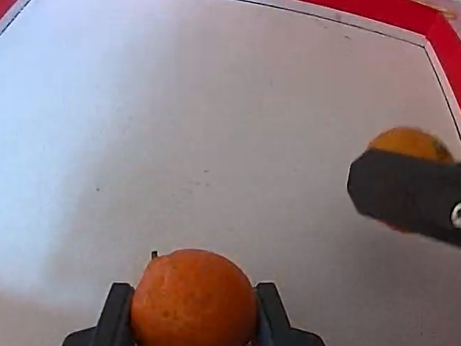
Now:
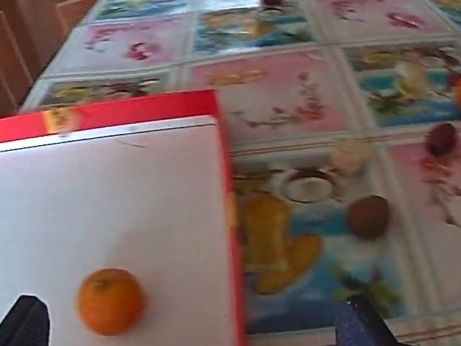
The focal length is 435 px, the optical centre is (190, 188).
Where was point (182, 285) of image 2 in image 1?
hidden
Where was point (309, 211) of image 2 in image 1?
out of view
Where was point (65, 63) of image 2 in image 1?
out of view
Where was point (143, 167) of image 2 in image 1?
[365, 65]
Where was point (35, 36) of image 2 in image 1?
out of view
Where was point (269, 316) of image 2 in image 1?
out of view
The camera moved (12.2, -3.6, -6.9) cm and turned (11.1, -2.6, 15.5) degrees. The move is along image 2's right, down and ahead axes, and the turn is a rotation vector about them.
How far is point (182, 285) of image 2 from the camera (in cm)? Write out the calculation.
Same point in image 1: hidden, so can't triangulate
Depth by eye: about 21.8 cm
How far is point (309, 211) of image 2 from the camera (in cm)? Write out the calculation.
Same point in image 1: out of view, so can't triangulate
Depth by eye: about 24.5 cm
